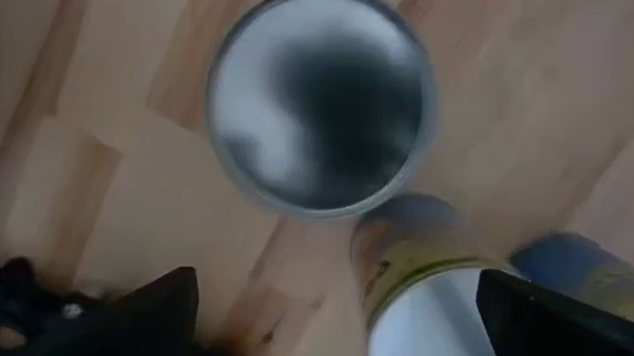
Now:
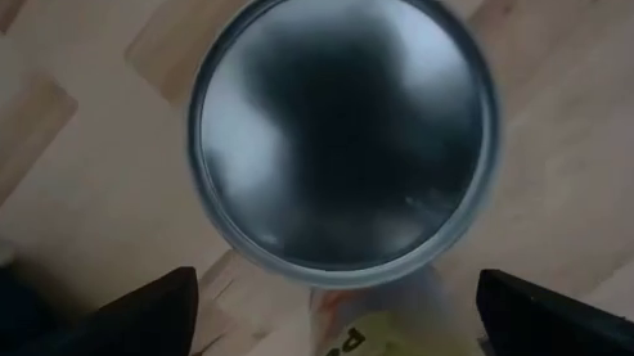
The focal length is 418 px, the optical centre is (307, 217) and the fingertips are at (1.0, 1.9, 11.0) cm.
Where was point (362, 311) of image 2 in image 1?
[386, 247]
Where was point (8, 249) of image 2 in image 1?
[98, 285]
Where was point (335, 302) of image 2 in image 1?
[368, 250]
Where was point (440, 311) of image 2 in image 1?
[449, 226]
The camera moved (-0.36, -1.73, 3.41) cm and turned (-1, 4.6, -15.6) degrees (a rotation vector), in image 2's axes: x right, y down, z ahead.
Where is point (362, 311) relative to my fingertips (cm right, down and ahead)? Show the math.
Same point in image 1: (386, 247)
Lens distortion: small
With the camera's turn undone = (386, 247) rotated by (1, -4.6, 15.6) degrees = (342, 255)
Parallax in y = 255 − 311 = -56 px
Pixels from centre = 255 − 217 = 38 px
Depth = (focal length × move down − pixels from centre × move ahead) / parallax = (418 × (-1.73) − 38 × 3.41) / (-56) = (-723.14 − 129.58) / (-56) = -852.72 / (-56) = 15.2 cm
Right of the camera = (x − centre x) × depth / focal length = (362 − 307) × 15.2 / 418 = 2.0 cm
Down from the camera = (y − centre y) × depth / focal length = (311 − 217) × 15.2 / 418 = 3.4 cm
From the fingertips = (right, down, depth) − fingertips = (2.0, 3.4, 15.2) − (1.0, 1.9, 11.0) = (1.0, 1.5, 4.2) cm
If I closed now, would that point be between the fingertips? no
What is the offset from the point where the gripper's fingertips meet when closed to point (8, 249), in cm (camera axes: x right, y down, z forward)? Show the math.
Same point in image 1: (98, 285)
Lens distortion: small
With the camera's turn undone = (98, 285) rotated by (1, -4.6, 15.6) degrees = (45, 215)
Parallax in x = 45 − 8 = 37 px
Pixels from centre = 45 − 307 = -262 px
Depth = (focal length × move right − pixels from centre × move ahead) / parallax = (418 × (-0.36) − (-262) × 3.41) / 37 = (-150.48 − (-893.42)) / 37 = 742.94 / 37 = 20.1 cm
Right of the camera ≈ -14.6 cm
Down from the camera ≈ 1.6 cm
From the fingertips = (right, down, depth) − fingertips = (-14.6, 1.6, 20.1) − (1.0, 1.9, 11.0) = (-15.6, -0.3, 9.1) cm
If I closed now, would that point be between the fingertips? no
